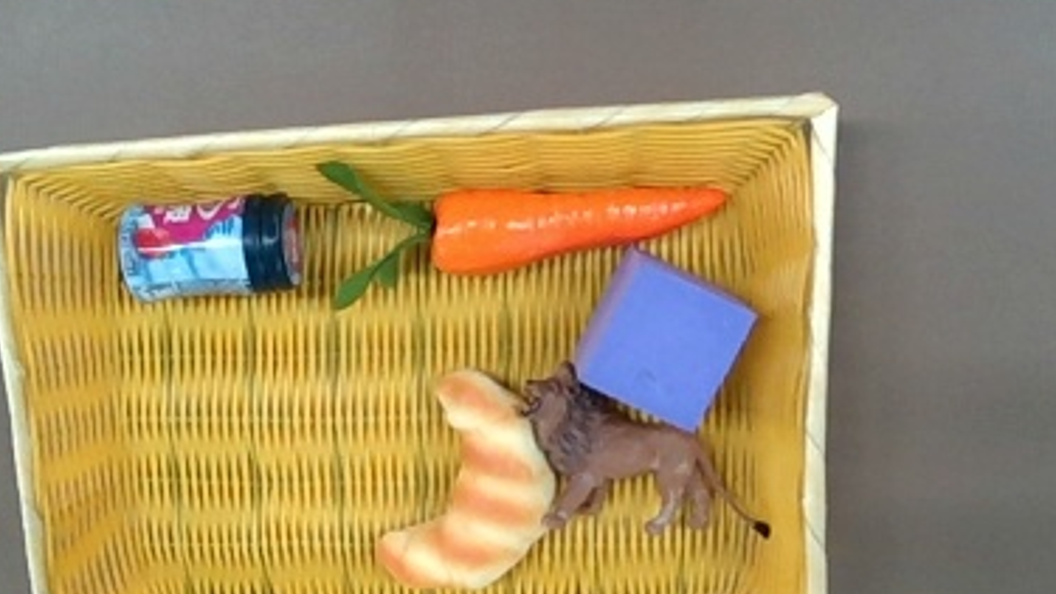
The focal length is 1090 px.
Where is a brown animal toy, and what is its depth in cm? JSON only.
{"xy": [595, 446], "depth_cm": 53.3}
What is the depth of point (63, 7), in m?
0.551
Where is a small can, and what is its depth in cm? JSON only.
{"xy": [237, 246], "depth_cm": 51.1}
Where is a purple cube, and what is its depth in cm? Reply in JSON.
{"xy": [663, 339], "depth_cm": 49.2}
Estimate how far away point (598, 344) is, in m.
0.494
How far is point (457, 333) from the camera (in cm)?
56.0
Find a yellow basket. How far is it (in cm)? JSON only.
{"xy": [221, 451], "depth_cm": 58.0}
